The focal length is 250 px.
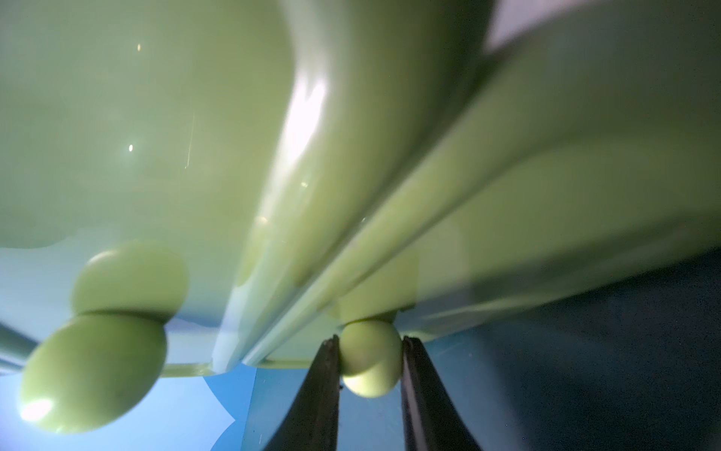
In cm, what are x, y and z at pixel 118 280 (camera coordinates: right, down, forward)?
(-5.9, 1.4, 6.1)

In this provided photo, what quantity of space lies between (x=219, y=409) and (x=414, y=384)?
2.035 ft

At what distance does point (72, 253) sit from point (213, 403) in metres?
0.627

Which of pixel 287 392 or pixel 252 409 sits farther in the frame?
pixel 252 409

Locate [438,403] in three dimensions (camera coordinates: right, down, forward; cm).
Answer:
(2.2, 4.7, 7.0)

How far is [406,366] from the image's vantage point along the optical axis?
0.286 feet

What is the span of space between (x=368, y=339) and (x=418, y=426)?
26mm

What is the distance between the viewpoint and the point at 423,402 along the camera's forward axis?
72mm

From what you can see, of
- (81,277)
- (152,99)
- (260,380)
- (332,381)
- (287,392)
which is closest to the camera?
(152,99)

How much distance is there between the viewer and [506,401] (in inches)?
3.24

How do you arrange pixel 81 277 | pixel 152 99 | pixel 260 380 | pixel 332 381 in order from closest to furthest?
pixel 152 99 < pixel 81 277 < pixel 332 381 < pixel 260 380

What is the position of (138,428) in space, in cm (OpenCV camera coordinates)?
(-40.9, 36.0, 47.0)

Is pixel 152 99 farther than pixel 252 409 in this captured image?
No

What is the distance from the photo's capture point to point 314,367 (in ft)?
0.270

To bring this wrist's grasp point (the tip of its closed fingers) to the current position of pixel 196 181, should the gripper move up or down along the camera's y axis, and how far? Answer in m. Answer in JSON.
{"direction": "up", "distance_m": 0.057}

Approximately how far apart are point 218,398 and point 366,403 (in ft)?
1.760

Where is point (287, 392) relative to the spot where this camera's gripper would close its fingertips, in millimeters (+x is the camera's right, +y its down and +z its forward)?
(-85, 140, 205)

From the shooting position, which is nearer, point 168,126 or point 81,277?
point 168,126

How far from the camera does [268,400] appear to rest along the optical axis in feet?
1.269

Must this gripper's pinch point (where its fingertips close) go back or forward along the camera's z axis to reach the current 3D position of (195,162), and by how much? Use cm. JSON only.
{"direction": "back", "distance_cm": 5.5}

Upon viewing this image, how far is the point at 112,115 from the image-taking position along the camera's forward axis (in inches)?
1.44

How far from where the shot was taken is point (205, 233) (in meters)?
0.050

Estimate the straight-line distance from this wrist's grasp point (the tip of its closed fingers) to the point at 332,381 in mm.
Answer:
18

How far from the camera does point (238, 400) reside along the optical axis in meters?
0.528

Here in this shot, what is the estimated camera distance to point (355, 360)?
0.274ft

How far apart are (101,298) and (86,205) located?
0.041 m
